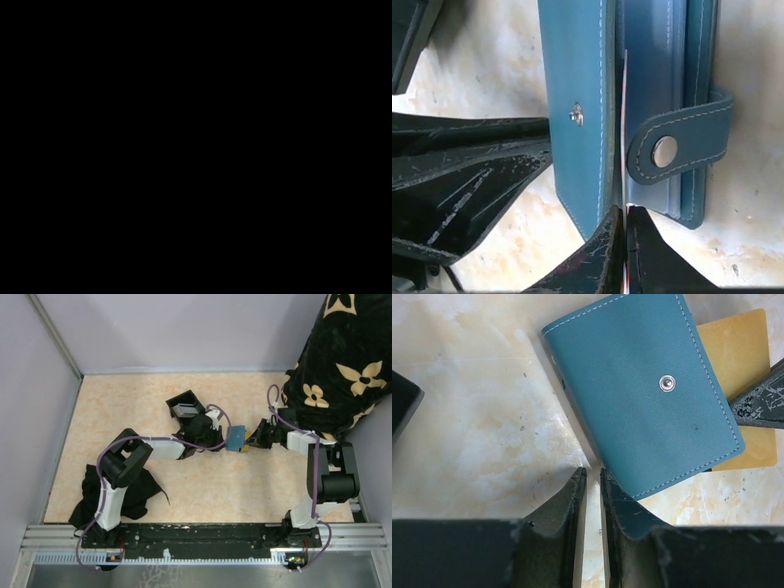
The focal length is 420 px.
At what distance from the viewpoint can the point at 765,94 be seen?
133 millimetres

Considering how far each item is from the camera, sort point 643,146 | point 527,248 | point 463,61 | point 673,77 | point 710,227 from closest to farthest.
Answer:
point 643,146
point 673,77
point 710,227
point 463,61
point 527,248

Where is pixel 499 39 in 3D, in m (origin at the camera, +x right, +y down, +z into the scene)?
(-0.048, -0.061, 0.244)

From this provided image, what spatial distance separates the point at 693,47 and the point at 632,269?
84 mm

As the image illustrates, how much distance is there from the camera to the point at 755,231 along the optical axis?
0.504ft

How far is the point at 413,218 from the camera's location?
0.211 metres

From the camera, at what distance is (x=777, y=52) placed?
0.414 ft

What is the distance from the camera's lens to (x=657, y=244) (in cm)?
10.3

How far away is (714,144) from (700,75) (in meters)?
0.025

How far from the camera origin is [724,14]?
13.6cm

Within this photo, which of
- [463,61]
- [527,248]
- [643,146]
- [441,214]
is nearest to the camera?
[643,146]

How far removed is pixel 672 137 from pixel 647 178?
1.5cm

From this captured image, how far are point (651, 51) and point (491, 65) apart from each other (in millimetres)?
136

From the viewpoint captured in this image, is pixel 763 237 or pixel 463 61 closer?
pixel 763 237

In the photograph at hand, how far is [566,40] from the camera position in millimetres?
152

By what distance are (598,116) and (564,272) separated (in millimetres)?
60

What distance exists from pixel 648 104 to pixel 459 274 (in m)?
0.357

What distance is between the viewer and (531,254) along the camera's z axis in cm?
30.5

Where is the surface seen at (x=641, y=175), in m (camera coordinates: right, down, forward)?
(0.017, 0.009, 0.130)

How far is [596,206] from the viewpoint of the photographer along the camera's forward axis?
5.94 inches

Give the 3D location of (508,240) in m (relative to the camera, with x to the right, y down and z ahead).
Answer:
(-0.059, 0.071, 0.326)

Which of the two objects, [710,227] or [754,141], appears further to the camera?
[710,227]

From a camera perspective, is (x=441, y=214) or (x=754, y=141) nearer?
(x=754, y=141)
